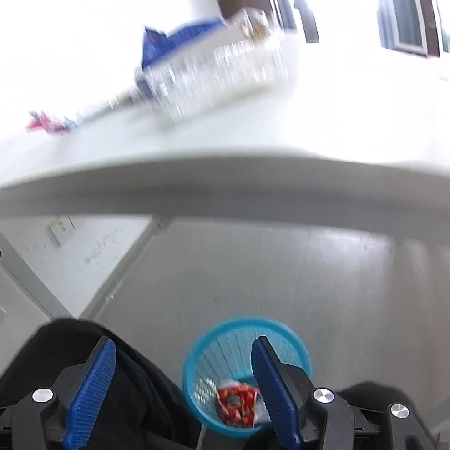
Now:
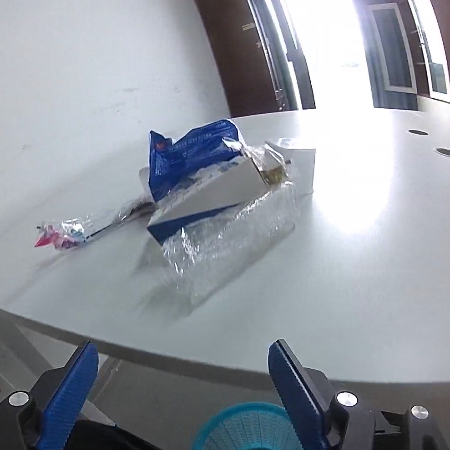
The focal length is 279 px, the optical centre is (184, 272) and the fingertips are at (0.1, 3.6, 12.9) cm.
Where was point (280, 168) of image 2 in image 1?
[264, 27]
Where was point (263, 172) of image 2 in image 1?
[247, 31]
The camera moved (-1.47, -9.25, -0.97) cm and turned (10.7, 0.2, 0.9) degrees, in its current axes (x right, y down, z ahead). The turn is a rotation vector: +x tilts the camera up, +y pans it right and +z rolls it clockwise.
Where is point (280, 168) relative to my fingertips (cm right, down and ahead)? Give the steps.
Match in image 1: (264, 27)
Lens distortion: too large to triangulate
Estimated depth: about 23.4 cm
Right of the camera: about 8.9 cm
Down from the camera: about -9.7 cm
Offset = (right, down, depth) - fingertips = (8.9, -9.7, 23.4) - (0.1, 3.6, 12.9) = (8.8, -13.3, 10.5) cm
Between the fingers? no
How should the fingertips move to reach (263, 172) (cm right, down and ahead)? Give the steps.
Match in image 1: (247, 31)
Lens distortion: too large to triangulate
Estimated depth: about 24.0 cm
Right of the camera: about 7.4 cm
Down from the camera: about -9.4 cm
Offset = (right, down, depth) - fingertips = (7.4, -9.4, 24.0) - (0.1, 3.6, 12.9) = (7.3, -13.0, 11.1) cm
Between the fingers? no
